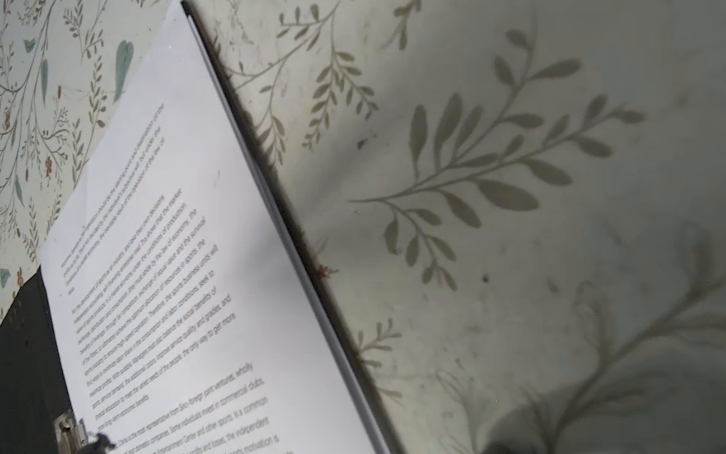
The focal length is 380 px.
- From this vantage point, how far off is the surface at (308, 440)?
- 0.126 meters
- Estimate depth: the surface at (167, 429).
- 0.163 meters
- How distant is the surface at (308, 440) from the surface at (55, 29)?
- 0.301 meters
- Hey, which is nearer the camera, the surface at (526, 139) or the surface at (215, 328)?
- The surface at (526, 139)
